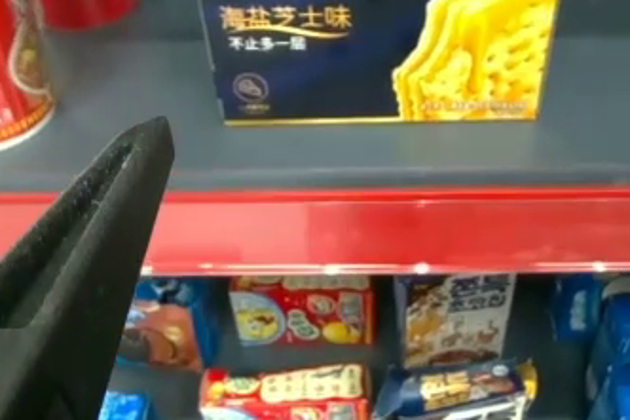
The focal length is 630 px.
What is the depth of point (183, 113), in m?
0.335
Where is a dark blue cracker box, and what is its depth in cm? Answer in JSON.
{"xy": [380, 8], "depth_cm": 27.7}
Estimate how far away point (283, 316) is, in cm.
65.0
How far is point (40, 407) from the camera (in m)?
0.076
